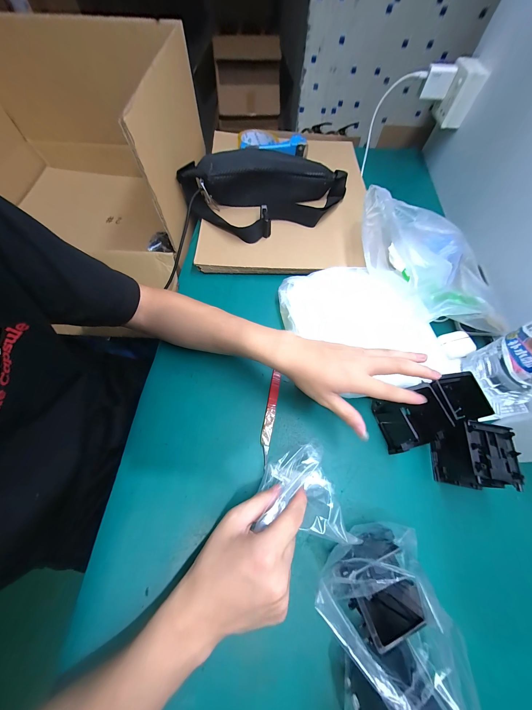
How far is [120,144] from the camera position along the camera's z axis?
600 mm

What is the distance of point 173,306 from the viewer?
0.327 meters

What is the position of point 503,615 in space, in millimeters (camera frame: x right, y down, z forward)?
(280, 308, 277)

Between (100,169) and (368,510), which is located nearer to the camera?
(368,510)

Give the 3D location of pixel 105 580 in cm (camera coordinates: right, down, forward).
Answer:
(-18.1, 25.3, 26.3)

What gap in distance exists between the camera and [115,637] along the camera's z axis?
24.0 centimetres

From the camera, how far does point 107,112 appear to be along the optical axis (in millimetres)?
549

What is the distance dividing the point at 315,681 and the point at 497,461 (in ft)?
0.982

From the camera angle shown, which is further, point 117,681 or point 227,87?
point 227,87

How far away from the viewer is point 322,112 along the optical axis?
1.168m

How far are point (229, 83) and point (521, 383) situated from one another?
2135mm

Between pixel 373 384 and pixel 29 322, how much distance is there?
380 millimetres

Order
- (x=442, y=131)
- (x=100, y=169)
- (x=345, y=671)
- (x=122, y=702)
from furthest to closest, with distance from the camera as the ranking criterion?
(x=100, y=169)
(x=442, y=131)
(x=345, y=671)
(x=122, y=702)

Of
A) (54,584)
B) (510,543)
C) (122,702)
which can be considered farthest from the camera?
(54,584)

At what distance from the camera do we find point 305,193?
51.4 centimetres

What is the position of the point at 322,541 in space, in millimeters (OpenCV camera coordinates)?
(67, 224, 281)

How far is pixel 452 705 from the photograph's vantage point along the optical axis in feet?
0.613

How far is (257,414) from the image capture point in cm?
35.6

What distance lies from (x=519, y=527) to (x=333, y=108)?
169.0 cm

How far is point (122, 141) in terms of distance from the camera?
59.7 centimetres

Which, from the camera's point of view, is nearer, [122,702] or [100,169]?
[122,702]

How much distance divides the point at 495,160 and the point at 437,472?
733 mm

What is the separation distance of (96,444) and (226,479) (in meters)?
0.206
